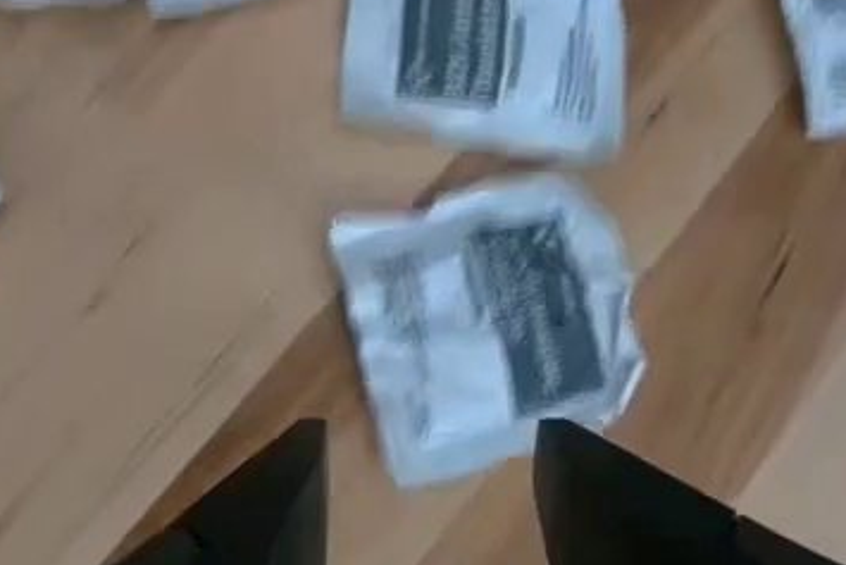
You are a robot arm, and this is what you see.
How wide is the small white packet at (489, 280) where the fingers would close on it (meters)? -> 0.056 meters
what is distance of the small white packet at (489, 280) to the camera
(in meters) -> 0.147 meters
